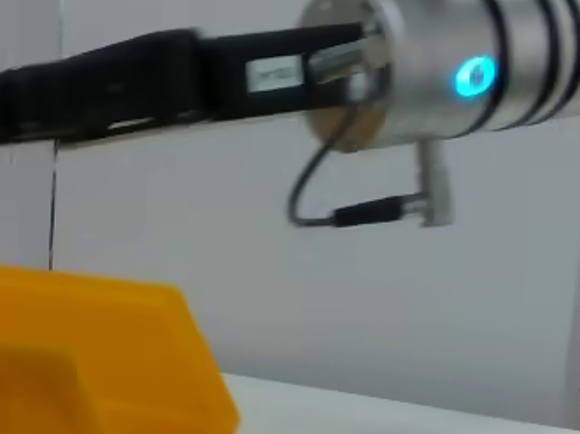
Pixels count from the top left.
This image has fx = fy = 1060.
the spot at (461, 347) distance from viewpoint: 0.81m
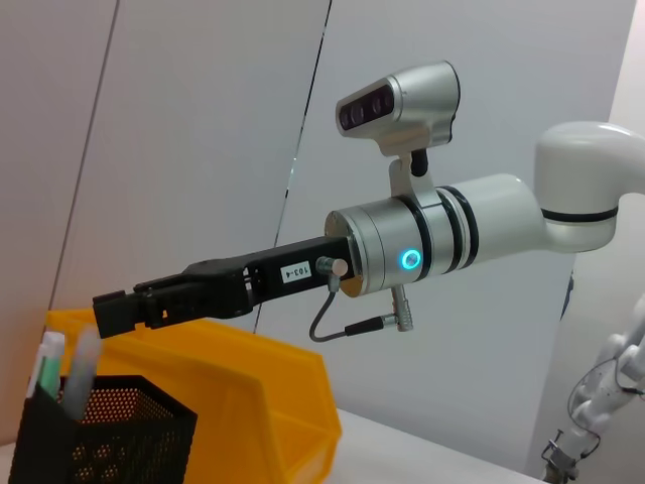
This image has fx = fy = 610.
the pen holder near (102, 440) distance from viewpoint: 0.32m
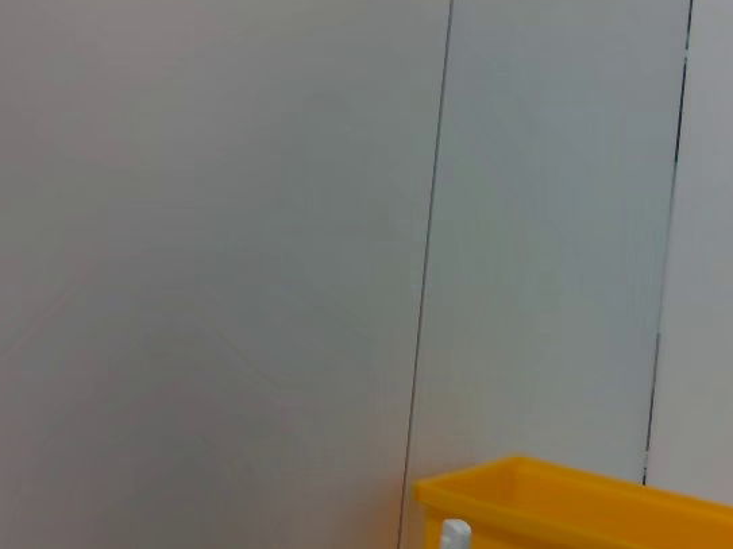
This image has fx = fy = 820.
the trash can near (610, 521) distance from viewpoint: 0.56m
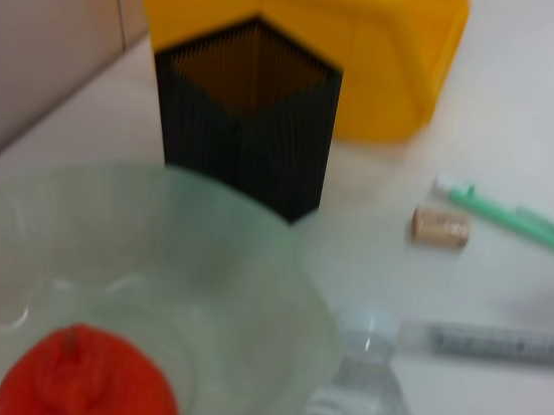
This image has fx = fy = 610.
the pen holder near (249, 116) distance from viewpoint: 0.29m
